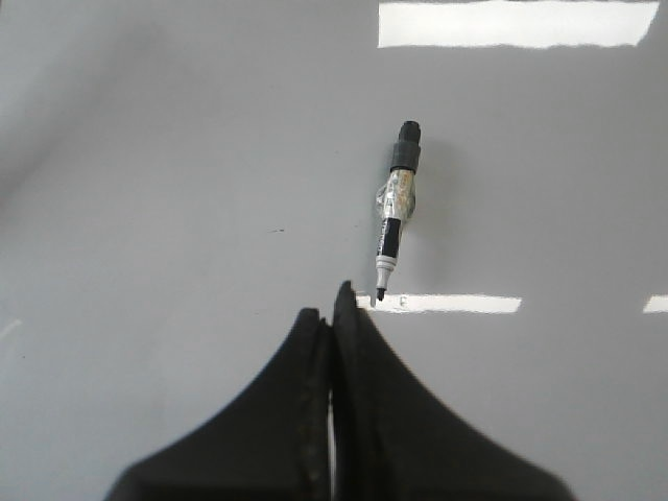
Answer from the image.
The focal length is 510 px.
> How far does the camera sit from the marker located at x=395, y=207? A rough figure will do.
Around 367 millimetres.
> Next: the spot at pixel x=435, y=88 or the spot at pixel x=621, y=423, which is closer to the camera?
It's the spot at pixel x=621, y=423.
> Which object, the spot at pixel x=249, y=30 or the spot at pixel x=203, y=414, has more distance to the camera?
The spot at pixel x=249, y=30 lies farther out.
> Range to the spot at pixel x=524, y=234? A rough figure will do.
Roughly 392 millimetres from the viewpoint.
